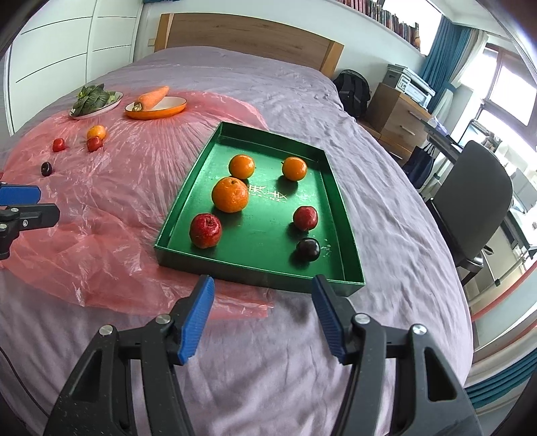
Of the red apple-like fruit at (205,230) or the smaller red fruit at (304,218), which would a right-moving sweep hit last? the smaller red fruit
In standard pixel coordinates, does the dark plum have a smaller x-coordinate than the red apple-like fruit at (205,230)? no
